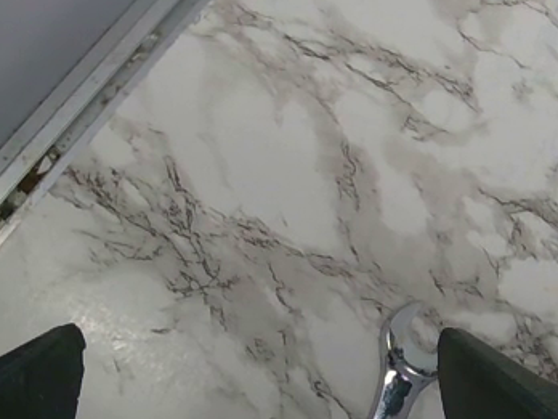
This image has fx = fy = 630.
> Checking: how far is the surface at x=231, y=52 from my camera right now?
377mm
> Camera-to-surface at x=513, y=222 range?
388mm
> What is the distance between the camera and the surface at x=396, y=185?
377mm
